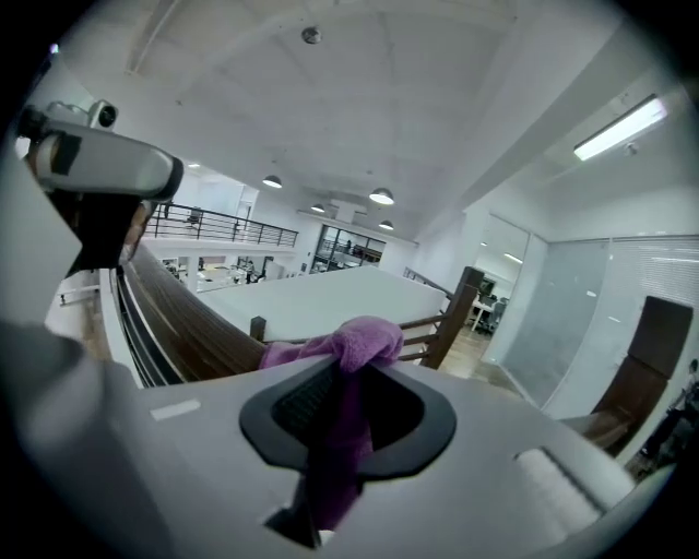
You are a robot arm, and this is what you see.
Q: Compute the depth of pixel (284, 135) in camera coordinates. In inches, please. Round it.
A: 132 in
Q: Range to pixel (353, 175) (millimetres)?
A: 4752 mm
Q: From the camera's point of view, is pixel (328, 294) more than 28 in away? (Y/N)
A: Y
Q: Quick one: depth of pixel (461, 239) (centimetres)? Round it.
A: 215 cm
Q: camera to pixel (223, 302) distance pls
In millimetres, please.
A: 2151 mm
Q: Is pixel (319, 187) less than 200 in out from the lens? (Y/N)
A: N
